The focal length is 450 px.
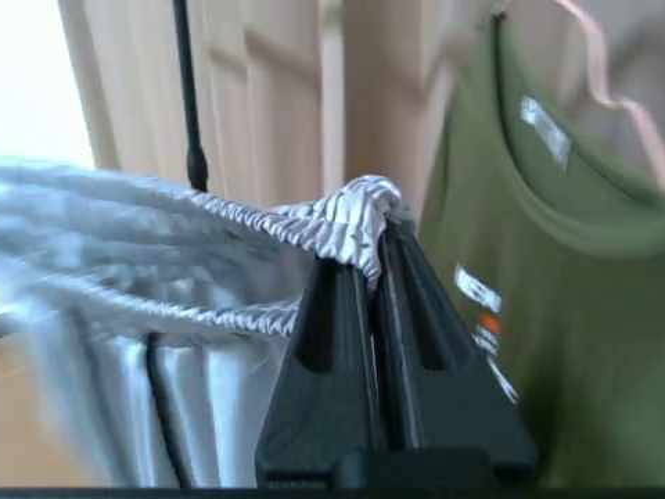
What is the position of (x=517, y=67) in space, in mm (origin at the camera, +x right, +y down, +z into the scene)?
(168, -165, 402)

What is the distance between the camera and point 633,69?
0.368m

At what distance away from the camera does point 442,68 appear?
487 mm

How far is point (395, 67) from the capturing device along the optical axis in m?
0.517

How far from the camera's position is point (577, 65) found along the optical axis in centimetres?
38.1

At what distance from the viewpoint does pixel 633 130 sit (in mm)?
379

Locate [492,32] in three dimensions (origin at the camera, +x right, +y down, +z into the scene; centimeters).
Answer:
(15.0, -20.3, 41.5)

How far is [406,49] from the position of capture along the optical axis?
1.648 feet

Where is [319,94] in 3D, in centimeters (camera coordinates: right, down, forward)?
(-1.7, -21.3, 61.8)

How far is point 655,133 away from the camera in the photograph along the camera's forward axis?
0.369 m

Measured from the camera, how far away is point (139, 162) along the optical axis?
3.342ft

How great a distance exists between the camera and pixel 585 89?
385mm
